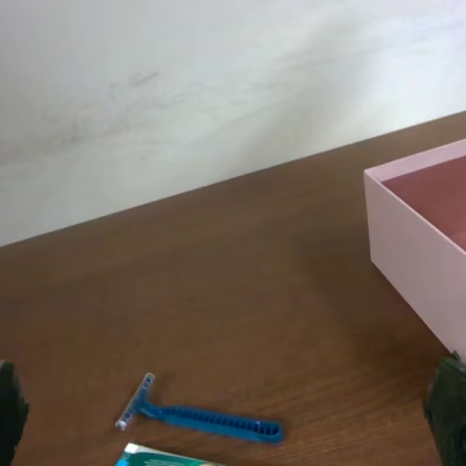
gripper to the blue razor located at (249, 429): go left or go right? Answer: Right.
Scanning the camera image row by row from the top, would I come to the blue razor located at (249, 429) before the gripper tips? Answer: No.
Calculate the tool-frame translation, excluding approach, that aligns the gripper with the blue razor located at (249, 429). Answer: Right by 1.3cm, down by 15.9cm.
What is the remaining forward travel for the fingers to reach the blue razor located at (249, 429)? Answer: 11.6cm.
